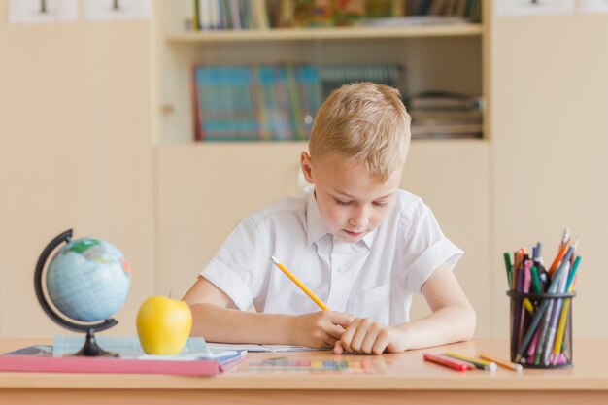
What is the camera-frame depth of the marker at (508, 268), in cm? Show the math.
Edge pixels: (506, 251), (511, 288)
Real size across the view ≈ 5.2 cm
Size in the image = √((511 - 506)² + (288 - 251)²) = 37 px
Focal length ≈ 1480 px
Distance = focal length · real size / size in the image = 1480 · 5.2 / 37 = 208.0 cm
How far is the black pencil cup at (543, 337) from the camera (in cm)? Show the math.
Edge pixels: (541, 294), (541, 368)
Real size across the view ≈ 10.2 cm
Size in the image = 368 - 294 = 74 px
Distance = focal length · real size / size in the image = 1480 · 10.2 / 74 = 204.0 cm
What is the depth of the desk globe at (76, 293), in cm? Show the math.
Edge pixels: (81, 237), (81, 356)
Real size across the view ≈ 15.9 cm
Size in the image = 356 - 237 = 119 px
Distance = focal length · real size / size in the image = 1480 · 15.9 / 119 = 197.7 cm
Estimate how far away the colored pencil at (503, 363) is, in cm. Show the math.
Edge pixels: (478, 356), (523, 370)
Real size across the view ≈ 6.4 cm
Size in the image = √((523 - 478)² + (370 - 356)²) = 47 px
Distance = focal length · real size / size in the image = 1480 · 6.4 / 47 = 201.5 cm
